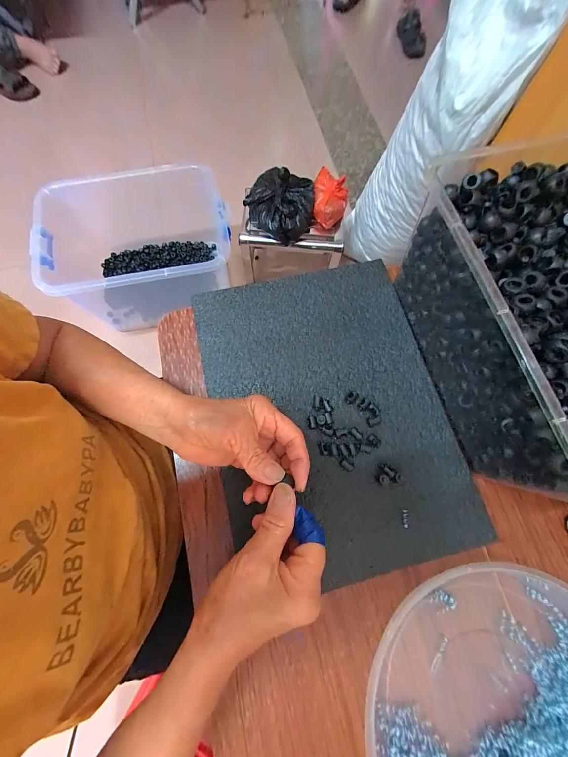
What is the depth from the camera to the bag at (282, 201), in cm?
76.5
